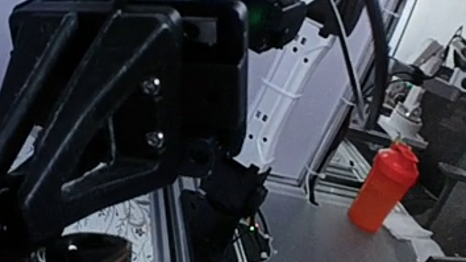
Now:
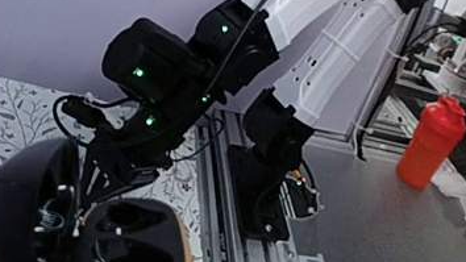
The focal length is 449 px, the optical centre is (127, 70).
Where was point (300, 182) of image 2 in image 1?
[253, 227]
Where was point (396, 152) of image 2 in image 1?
[349, 196]
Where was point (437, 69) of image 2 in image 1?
[389, 112]
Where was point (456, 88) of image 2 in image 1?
[407, 132]
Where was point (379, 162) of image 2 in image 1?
[331, 206]
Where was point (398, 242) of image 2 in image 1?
out of view
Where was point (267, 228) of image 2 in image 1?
out of view
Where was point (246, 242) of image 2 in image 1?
out of view
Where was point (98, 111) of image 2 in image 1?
hidden
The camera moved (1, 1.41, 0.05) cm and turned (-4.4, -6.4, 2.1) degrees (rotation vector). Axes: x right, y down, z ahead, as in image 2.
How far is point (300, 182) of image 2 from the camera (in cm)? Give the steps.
Same point in image 1: (253, 227)
Lens distortion: too large to triangulate
Depth by eye ≈ 64.7 cm
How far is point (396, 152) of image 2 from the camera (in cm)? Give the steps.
Same point in image 1: (349, 196)
Lens distortion: too large to triangulate
Depth by eye ≈ 80.5 cm
